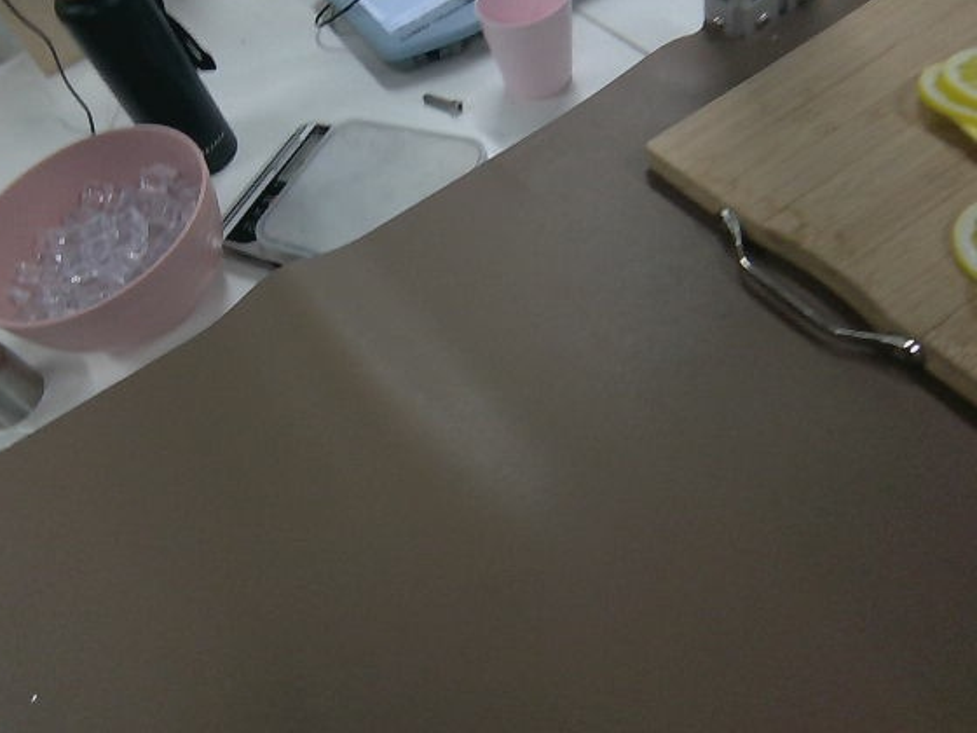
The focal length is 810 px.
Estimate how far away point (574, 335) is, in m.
0.384
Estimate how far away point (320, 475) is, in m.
0.372
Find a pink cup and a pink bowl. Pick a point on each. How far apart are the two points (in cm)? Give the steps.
Pink cup: pixel (529, 30), depth ≈ 55.8 cm
Pink bowl: pixel (86, 234), depth ≈ 57.8 cm
Difference in the image plane ≈ 34.2 cm
Depth difference = 57.8 - 55.8 = 2.0 cm
Straight-line distance = sqrt(difference in the image plane^2 + depth difference^2) = sqrt(34.2^2 + 2.0^2) = 34.3 cm
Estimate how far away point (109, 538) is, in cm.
37.6
